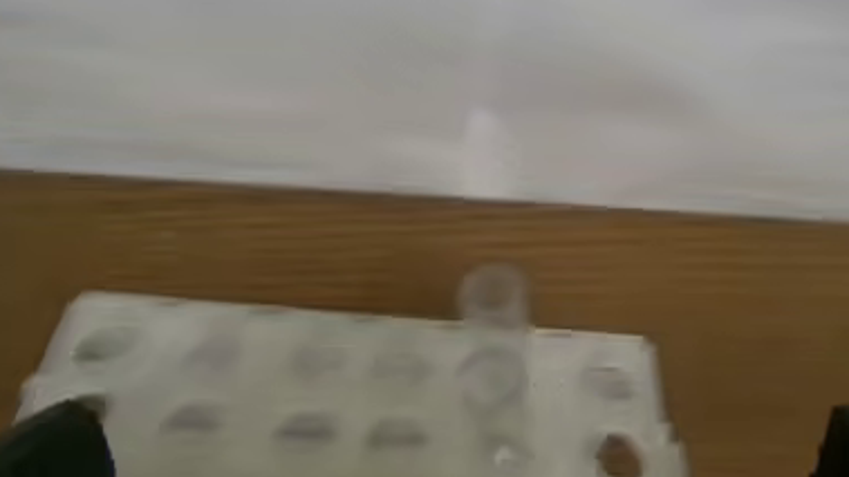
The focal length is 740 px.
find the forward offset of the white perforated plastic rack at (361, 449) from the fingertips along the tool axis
78 millimetres
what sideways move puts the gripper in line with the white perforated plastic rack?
left by 30 millimetres
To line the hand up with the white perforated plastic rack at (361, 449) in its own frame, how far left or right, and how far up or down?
left by 30 millimetres / down by 80 millimetres
